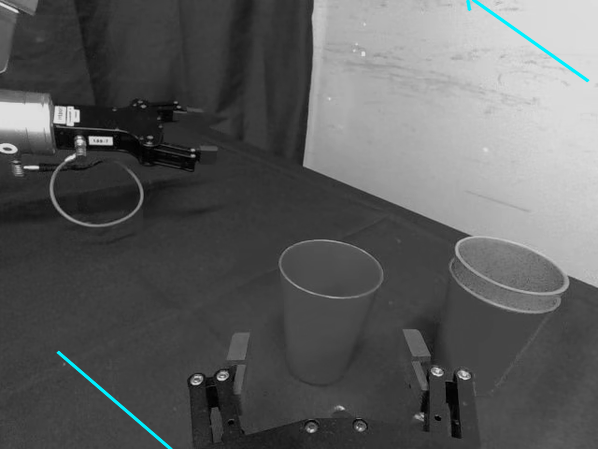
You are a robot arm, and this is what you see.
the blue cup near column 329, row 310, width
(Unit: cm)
5.5 centimeters
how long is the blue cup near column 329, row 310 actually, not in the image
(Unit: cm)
9.5 centimeters
